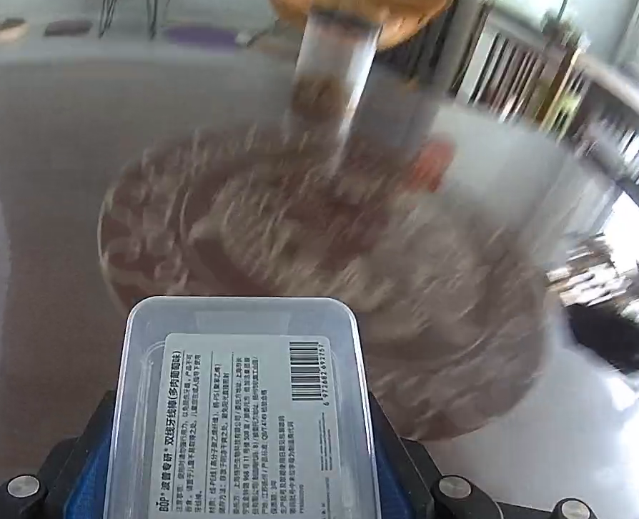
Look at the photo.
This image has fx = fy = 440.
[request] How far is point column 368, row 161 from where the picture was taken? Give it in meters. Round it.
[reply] 0.38 m.
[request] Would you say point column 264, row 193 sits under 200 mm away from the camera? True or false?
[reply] false
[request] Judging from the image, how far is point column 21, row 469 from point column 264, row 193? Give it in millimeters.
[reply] roughly 226 mm
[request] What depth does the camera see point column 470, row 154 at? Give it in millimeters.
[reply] Roughly 480 mm.
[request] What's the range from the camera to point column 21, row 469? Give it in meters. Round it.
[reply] The camera is 0.12 m from point column 21, row 469.
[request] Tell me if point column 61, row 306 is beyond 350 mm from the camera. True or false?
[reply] false
